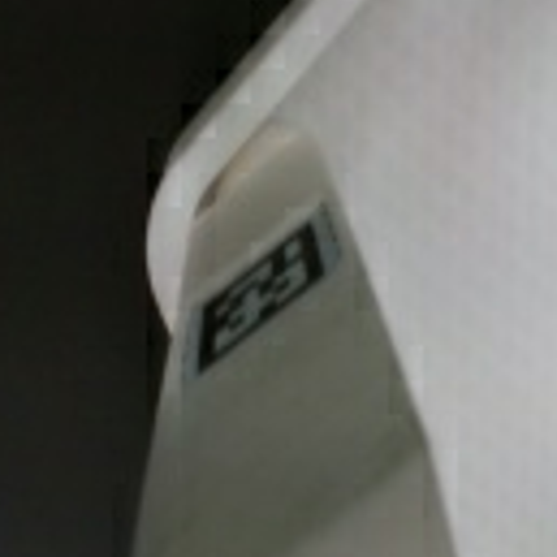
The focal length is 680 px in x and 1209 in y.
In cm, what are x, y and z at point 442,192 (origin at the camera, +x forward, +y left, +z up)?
(18.8, -4.5, 1.3)

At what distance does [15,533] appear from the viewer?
19.8 cm

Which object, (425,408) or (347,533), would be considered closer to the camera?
(347,533)

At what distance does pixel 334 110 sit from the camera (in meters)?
0.18

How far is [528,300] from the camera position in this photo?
19.4cm

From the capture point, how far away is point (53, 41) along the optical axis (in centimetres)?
17.8

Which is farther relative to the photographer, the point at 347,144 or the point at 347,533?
the point at 347,144

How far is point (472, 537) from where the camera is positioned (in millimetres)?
203

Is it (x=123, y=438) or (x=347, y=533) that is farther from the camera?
(x=123, y=438)

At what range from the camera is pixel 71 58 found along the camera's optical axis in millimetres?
179

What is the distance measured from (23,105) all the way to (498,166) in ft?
0.42

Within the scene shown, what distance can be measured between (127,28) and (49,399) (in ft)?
0.20

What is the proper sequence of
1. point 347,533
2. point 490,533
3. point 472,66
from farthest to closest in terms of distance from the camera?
point 490,533 → point 472,66 → point 347,533

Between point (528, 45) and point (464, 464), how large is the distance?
0.07 metres

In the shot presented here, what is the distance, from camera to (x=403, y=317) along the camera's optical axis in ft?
0.63

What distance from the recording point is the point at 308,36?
0.509 ft

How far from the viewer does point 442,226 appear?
0.621 feet

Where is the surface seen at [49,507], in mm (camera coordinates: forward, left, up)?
(197, 66, -37)

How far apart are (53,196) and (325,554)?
0.436 feet

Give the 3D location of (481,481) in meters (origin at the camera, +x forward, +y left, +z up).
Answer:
(0.201, -0.060, -0.034)

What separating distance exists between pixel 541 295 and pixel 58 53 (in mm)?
138

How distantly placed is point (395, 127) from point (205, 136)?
2.21 inches

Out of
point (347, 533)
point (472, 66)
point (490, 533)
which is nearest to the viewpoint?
point (347, 533)
